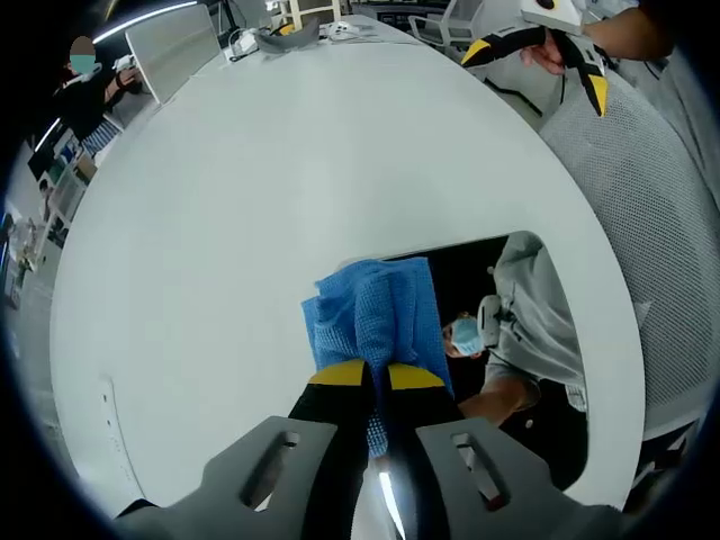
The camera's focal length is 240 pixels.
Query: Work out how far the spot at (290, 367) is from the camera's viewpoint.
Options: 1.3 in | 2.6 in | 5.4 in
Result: 5.4 in
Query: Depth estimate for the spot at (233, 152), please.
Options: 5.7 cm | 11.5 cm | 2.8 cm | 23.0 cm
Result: 23.0 cm
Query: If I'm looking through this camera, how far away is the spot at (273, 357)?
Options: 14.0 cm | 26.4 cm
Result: 14.0 cm
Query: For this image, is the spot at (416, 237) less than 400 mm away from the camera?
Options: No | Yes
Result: Yes
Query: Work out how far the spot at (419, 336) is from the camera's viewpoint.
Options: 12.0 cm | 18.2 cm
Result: 12.0 cm
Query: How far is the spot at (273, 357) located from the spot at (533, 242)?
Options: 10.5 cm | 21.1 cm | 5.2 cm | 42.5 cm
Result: 21.1 cm
